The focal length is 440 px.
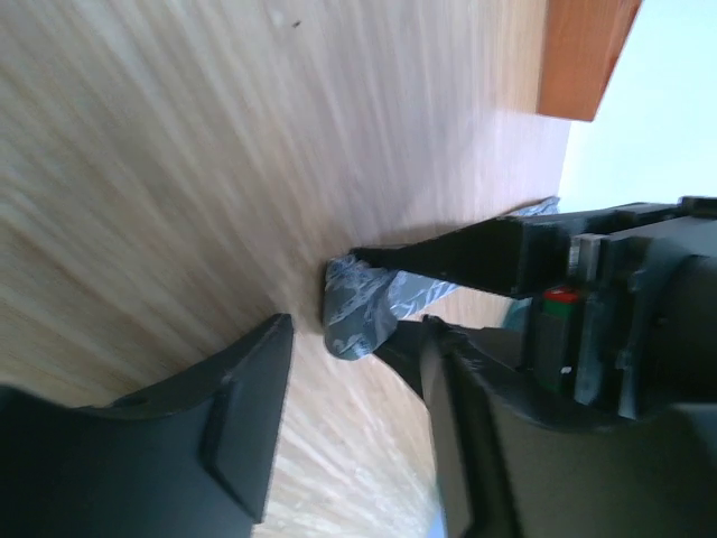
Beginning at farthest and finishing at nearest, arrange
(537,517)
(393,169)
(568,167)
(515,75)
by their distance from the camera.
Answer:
(568,167) > (515,75) > (393,169) > (537,517)

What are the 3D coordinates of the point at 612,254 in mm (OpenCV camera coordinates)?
(62, -3, 107)

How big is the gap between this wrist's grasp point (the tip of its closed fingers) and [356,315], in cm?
0.6

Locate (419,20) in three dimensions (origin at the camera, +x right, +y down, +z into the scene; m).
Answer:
(0.023, -0.097, 0.170)

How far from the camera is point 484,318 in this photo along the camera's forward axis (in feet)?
1.59

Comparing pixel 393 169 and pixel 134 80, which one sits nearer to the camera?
pixel 134 80

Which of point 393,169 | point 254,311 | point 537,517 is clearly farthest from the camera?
point 393,169

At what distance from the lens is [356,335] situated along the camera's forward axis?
0.505 feet

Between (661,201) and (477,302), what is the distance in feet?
1.56

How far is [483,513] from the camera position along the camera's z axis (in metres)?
0.08

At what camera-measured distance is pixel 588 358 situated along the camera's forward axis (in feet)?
0.37

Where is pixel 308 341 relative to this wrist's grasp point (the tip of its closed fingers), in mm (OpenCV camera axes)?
(-17, 10, 22)

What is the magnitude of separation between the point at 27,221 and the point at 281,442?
13.1 centimetres

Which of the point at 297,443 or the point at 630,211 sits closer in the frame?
the point at 630,211

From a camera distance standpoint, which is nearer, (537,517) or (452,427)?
(537,517)

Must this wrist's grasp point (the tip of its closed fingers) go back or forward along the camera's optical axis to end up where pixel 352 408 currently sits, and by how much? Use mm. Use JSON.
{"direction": "forward", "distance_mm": 81}

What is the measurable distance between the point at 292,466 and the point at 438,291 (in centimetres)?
12.1

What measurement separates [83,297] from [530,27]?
0.33 m

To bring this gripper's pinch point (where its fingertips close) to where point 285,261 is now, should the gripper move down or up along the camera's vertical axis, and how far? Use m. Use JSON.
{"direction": "up", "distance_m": 0.020}

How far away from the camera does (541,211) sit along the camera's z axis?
0.53 m

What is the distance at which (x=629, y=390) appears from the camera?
11.7 centimetres

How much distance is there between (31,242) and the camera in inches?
3.03

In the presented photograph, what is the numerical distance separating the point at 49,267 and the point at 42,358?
0.02 metres

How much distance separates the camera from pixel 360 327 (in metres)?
0.15

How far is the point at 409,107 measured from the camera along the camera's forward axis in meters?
0.18

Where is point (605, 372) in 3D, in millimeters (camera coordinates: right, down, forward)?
(66, 28, 117)
